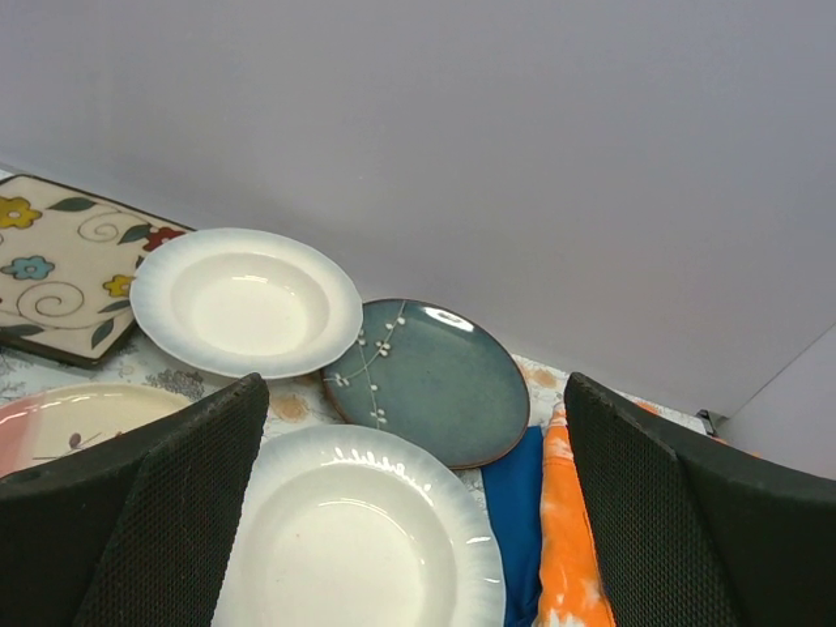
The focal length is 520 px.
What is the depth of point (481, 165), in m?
0.515
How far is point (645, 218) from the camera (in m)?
0.521
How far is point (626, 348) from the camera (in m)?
0.617
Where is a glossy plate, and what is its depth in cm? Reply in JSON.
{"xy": [237, 301], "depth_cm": 50.8}
